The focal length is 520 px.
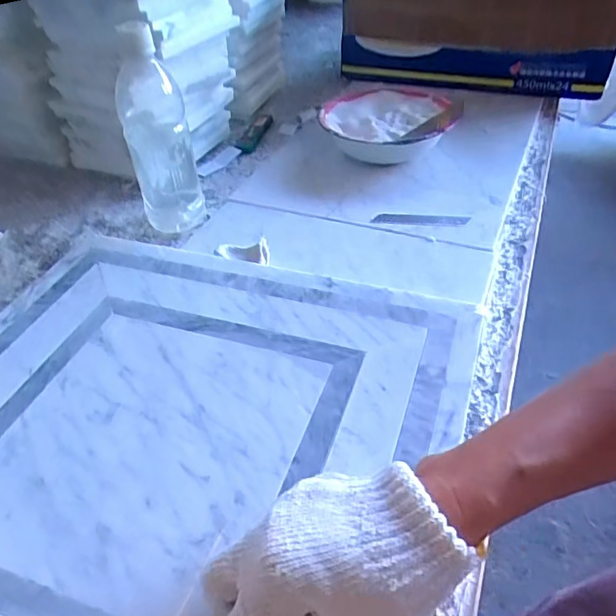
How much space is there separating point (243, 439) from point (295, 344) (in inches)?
3.67

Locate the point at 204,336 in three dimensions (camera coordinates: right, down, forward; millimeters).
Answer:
(-84, 23, 427)

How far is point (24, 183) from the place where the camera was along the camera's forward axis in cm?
69.9

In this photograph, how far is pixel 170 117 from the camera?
1.762 ft

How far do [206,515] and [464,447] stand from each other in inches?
6.20

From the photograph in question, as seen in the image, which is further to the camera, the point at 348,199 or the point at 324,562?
the point at 348,199

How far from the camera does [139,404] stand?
1.253 ft

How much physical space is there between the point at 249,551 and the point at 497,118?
0.691 meters

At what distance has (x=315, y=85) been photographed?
2.950ft

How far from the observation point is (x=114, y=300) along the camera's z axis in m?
0.466

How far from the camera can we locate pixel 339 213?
1.902 ft

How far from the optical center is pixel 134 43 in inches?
18.19

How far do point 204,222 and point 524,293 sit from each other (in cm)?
34.4

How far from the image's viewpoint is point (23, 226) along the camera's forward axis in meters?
0.607

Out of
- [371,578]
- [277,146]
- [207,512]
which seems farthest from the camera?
[277,146]

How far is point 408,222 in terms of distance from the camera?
553 mm

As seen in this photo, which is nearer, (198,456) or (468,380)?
(198,456)

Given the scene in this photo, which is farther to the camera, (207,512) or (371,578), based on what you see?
(207,512)

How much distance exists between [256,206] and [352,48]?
0.399 meters

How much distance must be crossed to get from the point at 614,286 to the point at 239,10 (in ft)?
4.641

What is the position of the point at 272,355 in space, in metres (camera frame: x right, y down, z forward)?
(-0.028, 0.037, 0.409)

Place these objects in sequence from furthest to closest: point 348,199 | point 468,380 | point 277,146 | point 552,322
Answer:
point 552,322 → point 277,146 → point 348,199 → point 468,380

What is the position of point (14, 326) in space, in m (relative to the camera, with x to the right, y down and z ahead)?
(-0.252, 0.016, 0.451)
